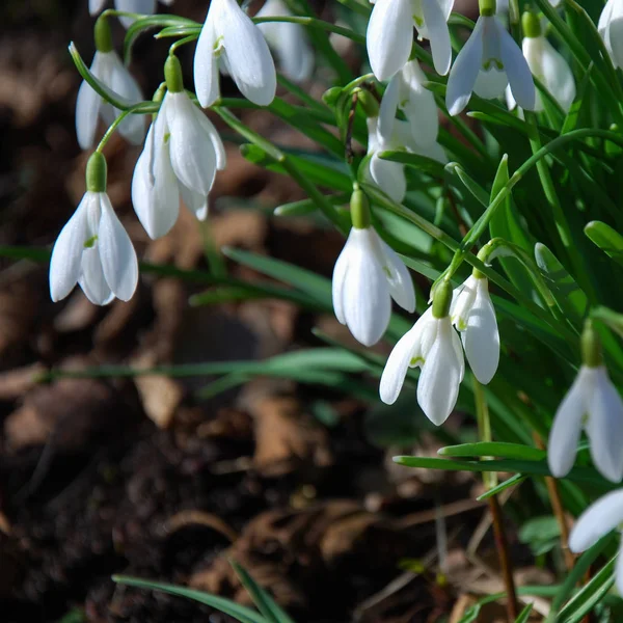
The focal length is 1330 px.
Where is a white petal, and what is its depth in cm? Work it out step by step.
Position in the image: (156, 184)
Endpoints: (156, 238), (157, 117)
Span in pixels = √((157 - 156)² + (238 - 117)²) = 121 px
Actual span ≈ 2.2 cm
Depth = focal length · actual span / span in pixels = 1330 · 2.2 / 121 = 24.2 cm
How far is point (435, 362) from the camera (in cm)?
21.6
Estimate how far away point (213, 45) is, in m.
0.231
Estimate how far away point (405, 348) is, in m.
0.219
